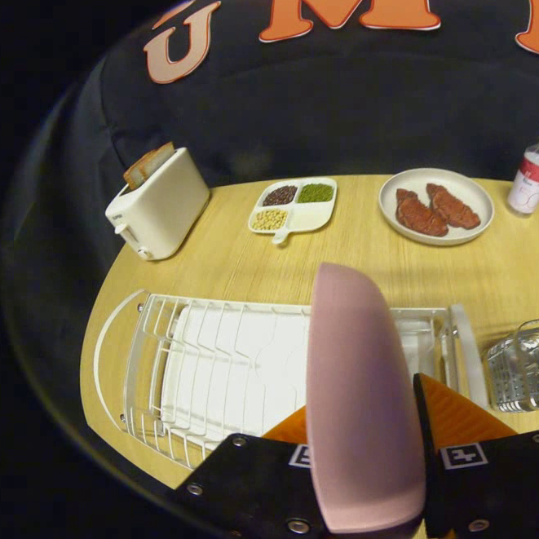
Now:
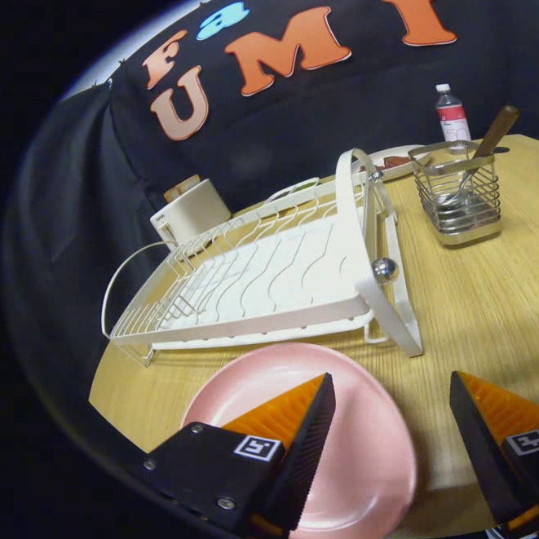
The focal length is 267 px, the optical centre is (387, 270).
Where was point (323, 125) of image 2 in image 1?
[358, 104]
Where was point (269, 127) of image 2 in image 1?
[282, 88]
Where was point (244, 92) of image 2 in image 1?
[263, 37]
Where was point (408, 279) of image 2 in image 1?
hidden
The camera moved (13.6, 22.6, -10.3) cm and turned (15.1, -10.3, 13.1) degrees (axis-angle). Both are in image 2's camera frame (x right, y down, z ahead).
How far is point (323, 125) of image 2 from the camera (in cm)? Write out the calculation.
In image 1: (358, 104)
Lens distortion: too large to triangulate
Depth: about 62.8 cm
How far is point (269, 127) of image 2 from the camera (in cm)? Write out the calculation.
In image 1: (282, 88)
Lens distortion: too large to triangulate
Depth: about 62.0 cm
